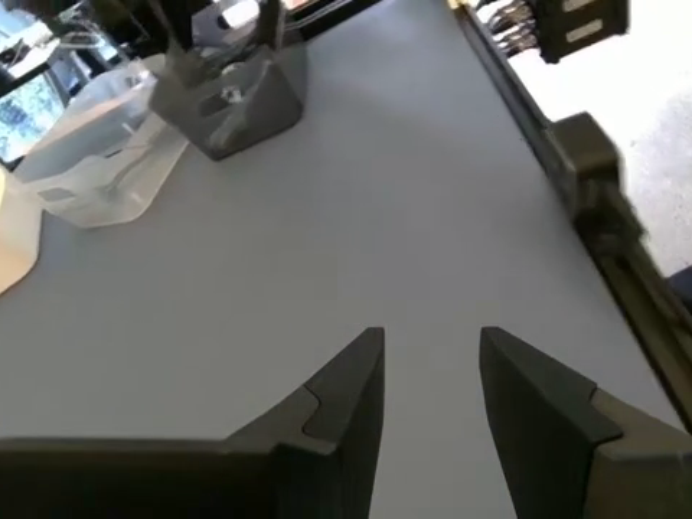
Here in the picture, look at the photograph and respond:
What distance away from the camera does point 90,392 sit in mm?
394

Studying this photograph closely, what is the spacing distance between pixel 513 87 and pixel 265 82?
0.738 feet

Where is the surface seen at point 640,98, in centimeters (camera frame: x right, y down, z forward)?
(87.4, -47.7, 130.4)

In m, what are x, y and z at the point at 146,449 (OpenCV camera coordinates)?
(-0.015, 0.014, 0.036)

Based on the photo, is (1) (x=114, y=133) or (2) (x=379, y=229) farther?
(1) (x=114, y=133)

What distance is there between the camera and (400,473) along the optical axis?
23.7 cm

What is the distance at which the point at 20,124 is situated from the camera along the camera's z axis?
290.4 cm

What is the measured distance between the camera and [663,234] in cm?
104.1

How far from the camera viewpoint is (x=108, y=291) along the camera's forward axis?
0.47 metres

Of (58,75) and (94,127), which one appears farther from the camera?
(58,75)

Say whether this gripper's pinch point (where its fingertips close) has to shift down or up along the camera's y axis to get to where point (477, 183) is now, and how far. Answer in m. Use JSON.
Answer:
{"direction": "up", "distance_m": 0.075}

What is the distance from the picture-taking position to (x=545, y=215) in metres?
0.29

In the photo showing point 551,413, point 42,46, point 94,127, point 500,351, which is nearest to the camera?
point 551,413

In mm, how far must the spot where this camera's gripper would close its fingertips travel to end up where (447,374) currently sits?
160

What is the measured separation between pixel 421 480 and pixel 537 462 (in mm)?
177

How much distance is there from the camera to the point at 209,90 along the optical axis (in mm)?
451

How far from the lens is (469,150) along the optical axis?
13.90 inches

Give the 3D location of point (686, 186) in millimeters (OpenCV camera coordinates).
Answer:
(847, -181, 1080)

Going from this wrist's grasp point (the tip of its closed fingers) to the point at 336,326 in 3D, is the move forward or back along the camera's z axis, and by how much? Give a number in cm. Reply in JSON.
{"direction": "forward", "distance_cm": 20.6}

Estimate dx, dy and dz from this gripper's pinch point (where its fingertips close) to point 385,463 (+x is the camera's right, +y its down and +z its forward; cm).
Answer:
(0.1, 8.8, 13.6)

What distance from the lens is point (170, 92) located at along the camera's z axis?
489 mm

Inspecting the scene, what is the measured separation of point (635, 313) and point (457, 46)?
322 mm

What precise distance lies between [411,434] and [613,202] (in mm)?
158

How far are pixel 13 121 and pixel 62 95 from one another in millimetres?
373

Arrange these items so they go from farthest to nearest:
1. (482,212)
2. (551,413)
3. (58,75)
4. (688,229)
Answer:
(58,75) → (688,229) → (482,212) → (551,413)

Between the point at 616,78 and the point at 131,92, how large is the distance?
140.8 centimetres

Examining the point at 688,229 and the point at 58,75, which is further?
the point at 58,75
